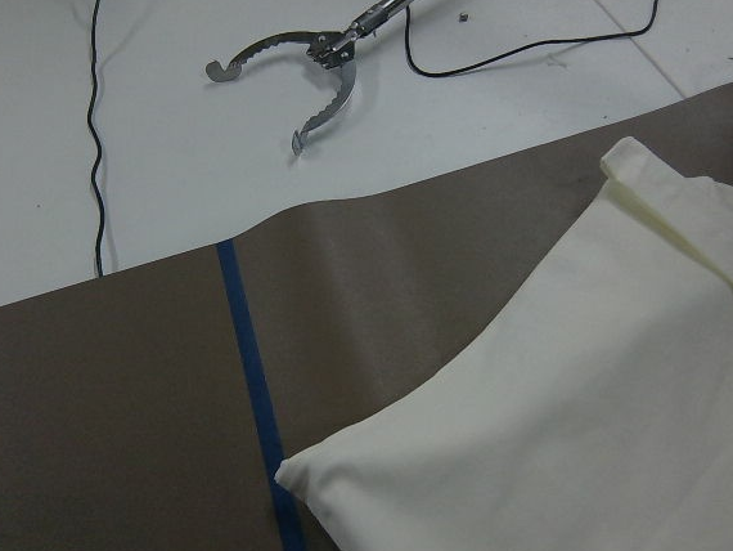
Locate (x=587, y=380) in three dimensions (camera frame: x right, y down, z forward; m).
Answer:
(0.107, 0.051, 0.294)

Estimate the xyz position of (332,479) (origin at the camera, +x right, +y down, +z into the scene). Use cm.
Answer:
(-1.5, 9.1, 26.8)

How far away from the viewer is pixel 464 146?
527 millimetres

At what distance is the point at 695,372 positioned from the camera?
0.973 feet

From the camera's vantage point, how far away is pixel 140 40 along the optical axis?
0.641 metres

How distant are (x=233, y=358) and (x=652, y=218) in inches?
9.51

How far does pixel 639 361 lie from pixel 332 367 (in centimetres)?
15.3

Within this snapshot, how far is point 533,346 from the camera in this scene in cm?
30.6

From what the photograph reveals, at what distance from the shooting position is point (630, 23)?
23.42 inches

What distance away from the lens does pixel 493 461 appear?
27.9 cm

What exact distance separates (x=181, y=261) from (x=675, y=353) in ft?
0.895

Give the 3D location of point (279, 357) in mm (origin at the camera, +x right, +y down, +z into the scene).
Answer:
(-46, 43, 318)

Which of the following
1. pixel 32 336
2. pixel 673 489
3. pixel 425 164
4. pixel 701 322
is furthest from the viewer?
pixel 425 164

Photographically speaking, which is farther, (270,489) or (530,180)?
(530,180)

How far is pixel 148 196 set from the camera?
0.524 meters

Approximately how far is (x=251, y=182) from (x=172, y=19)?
10.46 inches

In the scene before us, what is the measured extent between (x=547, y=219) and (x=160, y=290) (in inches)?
9.04

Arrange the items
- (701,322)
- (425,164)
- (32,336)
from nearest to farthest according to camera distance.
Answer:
(701,322), (32,336), (425,164)

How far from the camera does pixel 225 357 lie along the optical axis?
12.59 inches

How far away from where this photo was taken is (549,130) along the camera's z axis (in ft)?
1.734

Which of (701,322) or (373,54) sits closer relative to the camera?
(701,322)
